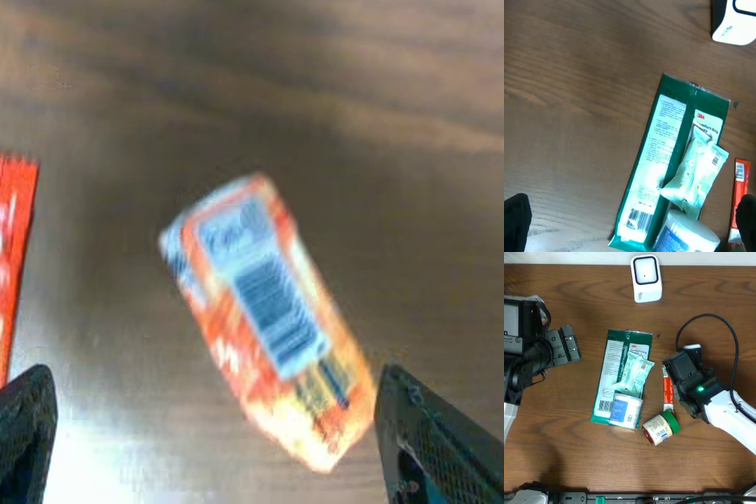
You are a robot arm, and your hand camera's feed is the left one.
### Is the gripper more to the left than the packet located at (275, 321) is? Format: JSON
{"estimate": true}

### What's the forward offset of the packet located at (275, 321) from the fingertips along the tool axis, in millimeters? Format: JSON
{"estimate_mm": 32}

